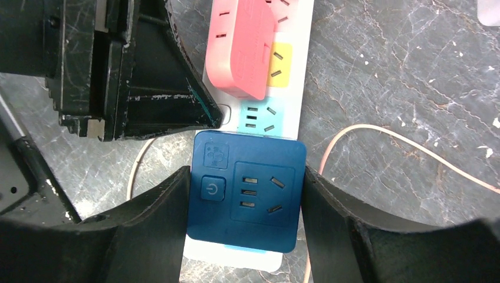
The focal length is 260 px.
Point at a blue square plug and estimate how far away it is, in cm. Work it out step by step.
Position in the image: (249, 167)
Opposite edges: (239, 246), (252, 135)
Apparent span = sqrt((252 - 239)**2 + (246 - 135)**2) = 112 px
True span ~ 5.7 cm
Depth = focal length * true span / apparent span = 260 * 5.7 / 112 = 13.2 cm
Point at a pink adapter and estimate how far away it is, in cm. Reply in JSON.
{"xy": [242, 20], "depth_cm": 14.4}
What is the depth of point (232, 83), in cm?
14.4
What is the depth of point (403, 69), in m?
0.215
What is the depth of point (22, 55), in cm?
10.2
